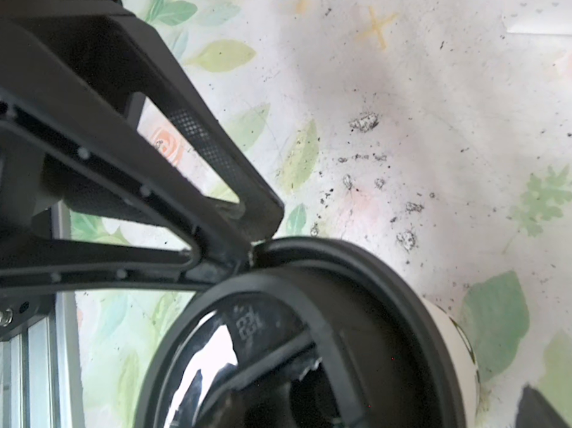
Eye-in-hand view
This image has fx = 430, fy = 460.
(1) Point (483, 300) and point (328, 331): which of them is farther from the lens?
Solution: point (483, 300)
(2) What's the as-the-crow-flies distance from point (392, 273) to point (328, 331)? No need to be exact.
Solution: ~1 inch
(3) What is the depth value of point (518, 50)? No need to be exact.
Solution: ~8 inches
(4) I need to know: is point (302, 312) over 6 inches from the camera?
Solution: no
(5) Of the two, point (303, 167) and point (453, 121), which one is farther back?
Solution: point (303, 167)
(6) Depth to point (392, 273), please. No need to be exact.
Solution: ~4 inches
